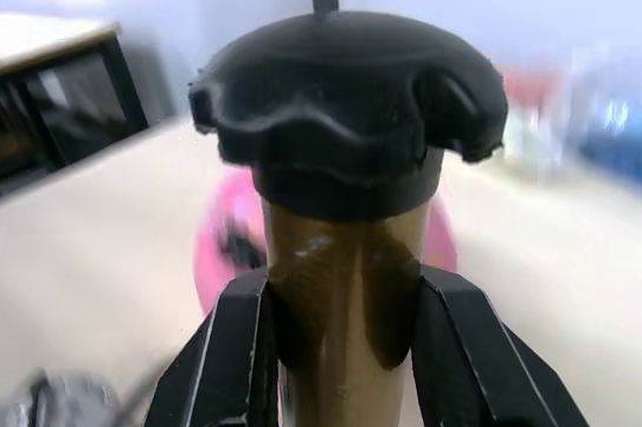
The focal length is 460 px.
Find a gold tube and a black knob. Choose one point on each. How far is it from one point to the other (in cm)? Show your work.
Gold tube: at (344, 279), depth: about 7.4 cm
Black knob: at (344, 105), depth: about 6.0 cm
Difference across the image: about 2.3 cm
Depth difference = 7.4 - 6.0 = 1.4 cm
Total distance = sqrt(difference across the image^2 + depth difference^2) = sqrt(2.3^2 + 1.4^2) = 2.7 cm
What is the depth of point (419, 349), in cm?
8.2
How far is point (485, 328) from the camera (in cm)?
6.7
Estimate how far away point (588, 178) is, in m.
0.49
